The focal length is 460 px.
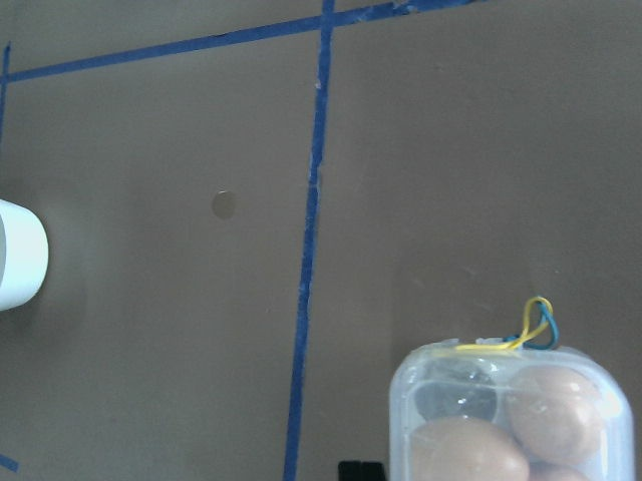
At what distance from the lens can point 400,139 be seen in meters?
0.296

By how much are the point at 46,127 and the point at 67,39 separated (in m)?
0.091

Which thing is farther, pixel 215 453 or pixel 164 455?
pixel 164 455

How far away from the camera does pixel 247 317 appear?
1.129ft

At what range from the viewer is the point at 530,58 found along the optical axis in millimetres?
264

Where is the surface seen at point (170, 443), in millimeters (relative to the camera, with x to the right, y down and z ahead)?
(-122, 164, 372)

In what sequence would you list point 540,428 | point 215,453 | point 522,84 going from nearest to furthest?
1. point 540,428
2. point 522,84
3. point 215,453

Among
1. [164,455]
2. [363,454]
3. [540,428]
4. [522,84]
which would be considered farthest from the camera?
[164,455]

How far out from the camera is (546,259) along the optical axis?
254mm

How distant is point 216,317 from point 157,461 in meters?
0.133

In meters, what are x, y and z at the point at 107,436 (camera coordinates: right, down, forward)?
(-0.188, 0.173, 0.406)

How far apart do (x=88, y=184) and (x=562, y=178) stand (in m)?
0.395

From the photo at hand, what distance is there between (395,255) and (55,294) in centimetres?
34.5

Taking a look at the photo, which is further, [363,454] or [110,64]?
[110,64]

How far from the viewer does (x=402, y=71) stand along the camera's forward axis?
0.980 ft

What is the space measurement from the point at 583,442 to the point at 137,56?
0.430m

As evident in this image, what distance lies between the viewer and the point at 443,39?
0.942ft

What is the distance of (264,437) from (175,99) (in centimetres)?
27.8

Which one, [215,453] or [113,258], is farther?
[113,258]

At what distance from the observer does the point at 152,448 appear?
1.246ft

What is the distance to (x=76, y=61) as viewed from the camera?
1.488 feet

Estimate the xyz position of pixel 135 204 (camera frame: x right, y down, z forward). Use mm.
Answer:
(-162, -30, 404)

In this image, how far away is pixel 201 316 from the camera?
364mm
